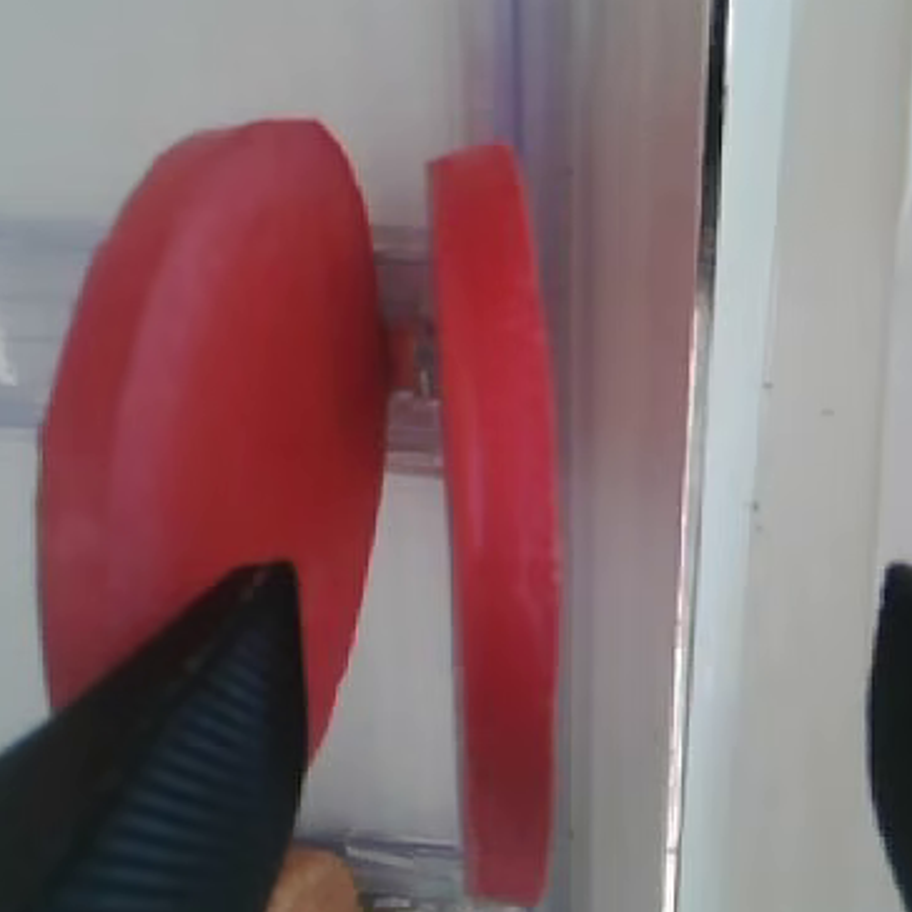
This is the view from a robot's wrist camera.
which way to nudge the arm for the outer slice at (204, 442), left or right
Left.
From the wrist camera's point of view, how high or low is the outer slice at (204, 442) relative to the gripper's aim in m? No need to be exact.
Up: 0.02 m.
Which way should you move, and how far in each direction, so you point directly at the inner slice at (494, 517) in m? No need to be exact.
Left: 0.01 m; up: 0.02 m.
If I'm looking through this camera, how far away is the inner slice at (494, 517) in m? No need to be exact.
0.10 m.
